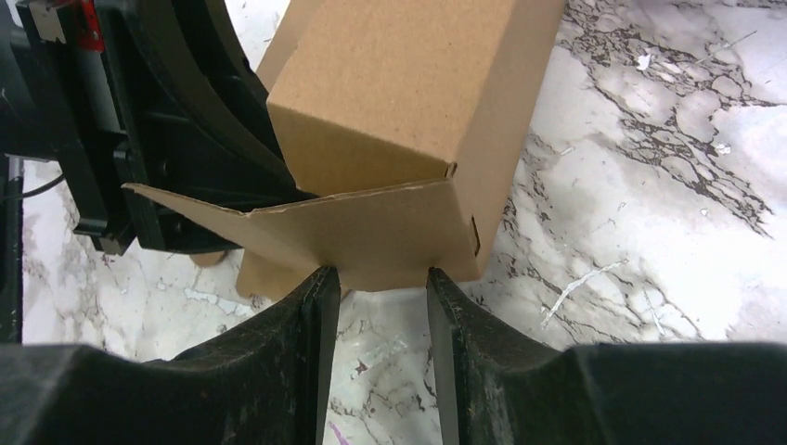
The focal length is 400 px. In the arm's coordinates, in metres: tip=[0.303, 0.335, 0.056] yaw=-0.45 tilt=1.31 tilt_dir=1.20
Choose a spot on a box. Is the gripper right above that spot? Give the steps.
Box: at (408, 82)
Spot straight below the gripper: (381, 276)
Gap right in the image ≈ 0.028 m
Gap up in the image ≈ 0.031 m
Image right, in the arm's axes = (cos(yaw), sin(yaw)) = (cos(-0.45), sin(-0.45)) = (0.900, -0.435)
Image up, in the arm's axes = (-sin(yaw), cos(yaw)) = (0.435, 0.900)
Move = gap right × image right + gap up × image up = 0.028 × (0.900, -0.435) + 0.031 × (0.435, 0.900) = (0.039, 0.016) m
Goal = tip + move = (0.303, 0.335) + (0.039, 0.016) = (0.342, 0.351) m
Distance to move = √(0.039² + 0.016²) = 0.042 m
Lined up (within 0.02 m)? 0.042 ≥ 0.02, so no
